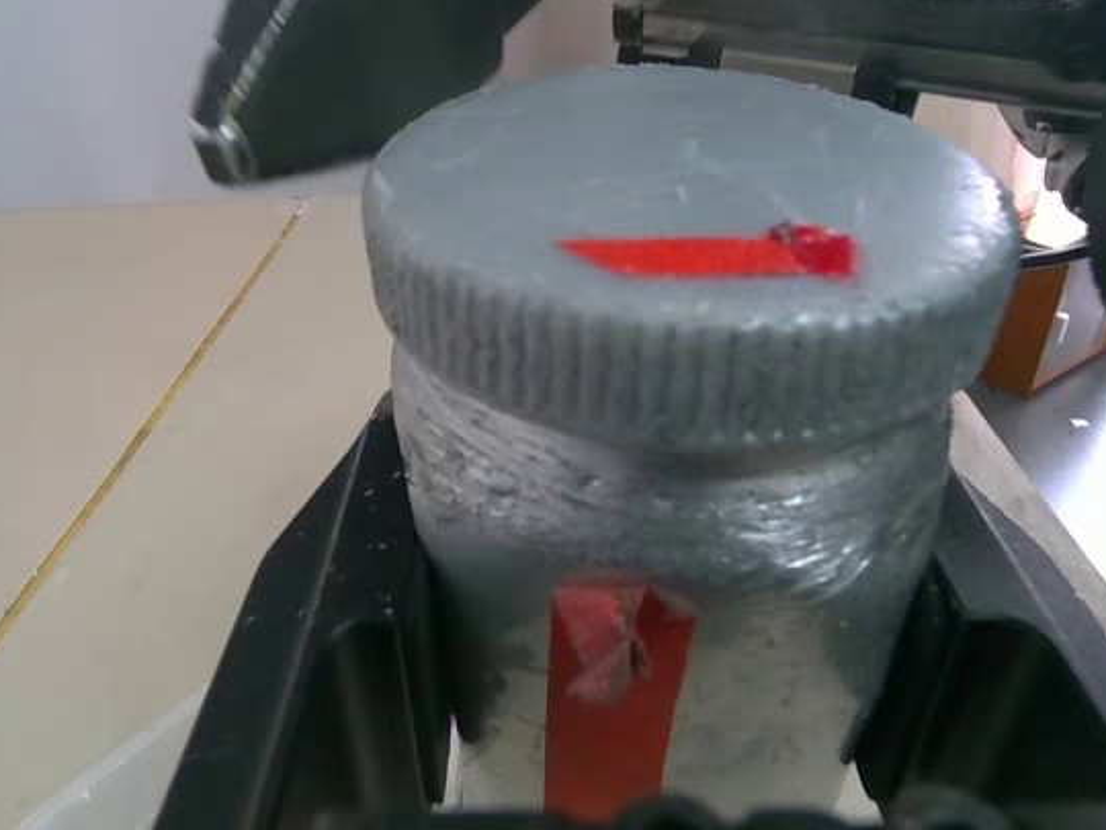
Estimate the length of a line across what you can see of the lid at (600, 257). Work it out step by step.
Actual span: about 4.5 cm
Edges: (369, 257), (1016, 257)
Span in the image = 1016 - 369 = 647 px
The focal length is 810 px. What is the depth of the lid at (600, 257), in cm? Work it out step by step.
Distance = focal length * actual span / span in the image = 810 * 4.5 / 647 = 5.6 cm
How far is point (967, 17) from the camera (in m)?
0.093
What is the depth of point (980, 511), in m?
0.069
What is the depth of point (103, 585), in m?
0.290
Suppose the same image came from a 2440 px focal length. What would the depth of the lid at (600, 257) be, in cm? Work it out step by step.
Distance = focal length * actual span / span in the image = 2440 * 4.5 / 647 = 17.0 cm
